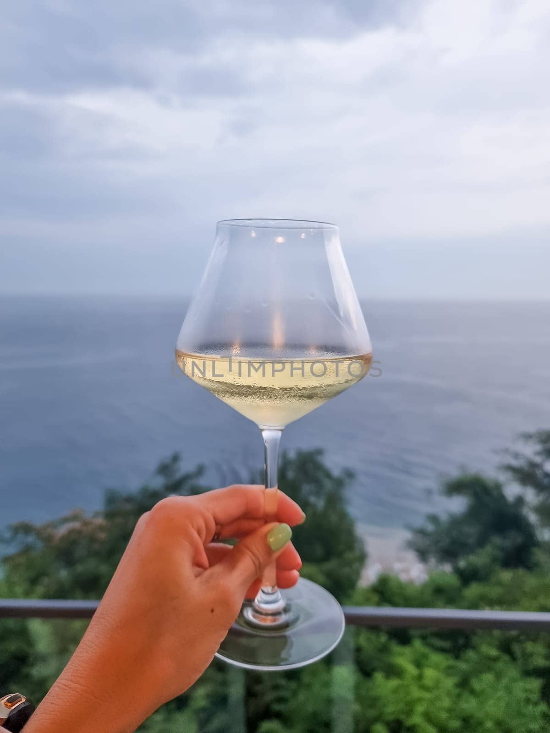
**Question:** Which has more distance from the camera: the white wine or the glass stem?
**Answer:** The glass stem.

**Question:** depth from camera for the spot at (241, 324)
**Answer:** 14.7 inches.

**Question:** i need the depth for the glass rim
**Answer:** 15.3 inches.

**Question:** Which is the closer of the two, the glass base or the spot at (539, 489)?
**Answer:** The glass base.

